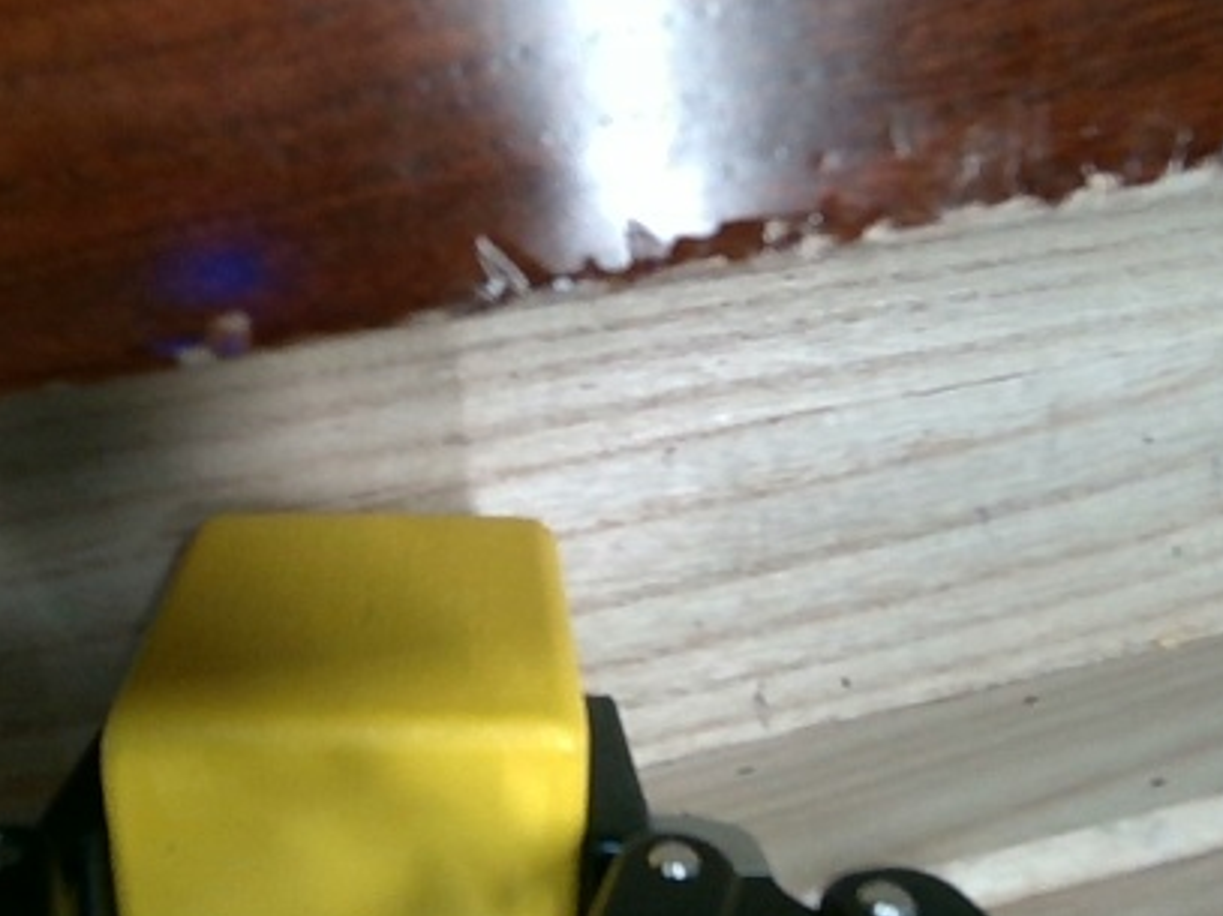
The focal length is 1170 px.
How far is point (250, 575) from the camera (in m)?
0.147
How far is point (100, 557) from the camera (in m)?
0.180
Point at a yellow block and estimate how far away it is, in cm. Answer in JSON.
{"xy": [347, 749], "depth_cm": 11.7}
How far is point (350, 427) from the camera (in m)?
0.182
